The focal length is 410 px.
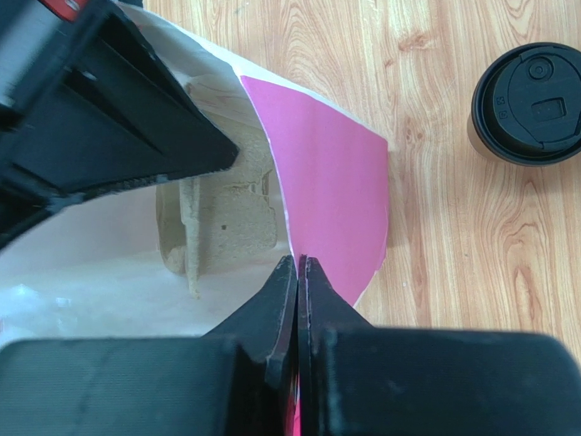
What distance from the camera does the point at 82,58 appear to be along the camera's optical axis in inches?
5.00

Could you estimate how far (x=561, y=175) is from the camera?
1.205ft

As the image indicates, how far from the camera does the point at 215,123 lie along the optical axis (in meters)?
0.190

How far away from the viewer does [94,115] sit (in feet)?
0.448

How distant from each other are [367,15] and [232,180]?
0.296m

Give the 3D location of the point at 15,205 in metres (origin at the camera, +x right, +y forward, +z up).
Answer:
(-0.079, 0.116, 0.004)

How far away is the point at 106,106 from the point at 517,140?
26.2 cm

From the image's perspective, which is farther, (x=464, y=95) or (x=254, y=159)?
(x=464, y=95)

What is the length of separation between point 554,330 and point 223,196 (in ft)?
1.139

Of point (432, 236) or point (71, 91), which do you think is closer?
point (71, 91)

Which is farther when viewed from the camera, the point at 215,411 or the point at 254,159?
the point at 254,159

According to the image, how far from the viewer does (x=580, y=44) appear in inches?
14.32

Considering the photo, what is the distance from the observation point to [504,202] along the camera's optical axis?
0.377 metres

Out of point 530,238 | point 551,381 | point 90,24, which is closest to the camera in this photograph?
point 551,381

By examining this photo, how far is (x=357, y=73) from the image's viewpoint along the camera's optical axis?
405 millimetres

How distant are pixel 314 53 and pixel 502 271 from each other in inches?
11.18

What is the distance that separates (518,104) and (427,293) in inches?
7.57

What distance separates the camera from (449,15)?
38.7 centimetres

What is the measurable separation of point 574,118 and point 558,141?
0.069 ft

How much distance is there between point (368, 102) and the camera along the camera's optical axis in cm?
40.3

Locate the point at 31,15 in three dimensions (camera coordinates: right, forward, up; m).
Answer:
(-0.065, 0.102, 0.051)

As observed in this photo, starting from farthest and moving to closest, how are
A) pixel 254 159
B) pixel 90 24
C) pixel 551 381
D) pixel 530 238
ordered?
pixel 530 238 > pixel 254 159 > pixel 90 24 > pixel 551 381

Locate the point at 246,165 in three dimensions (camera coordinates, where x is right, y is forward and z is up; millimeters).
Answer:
(-21, 195, 25)
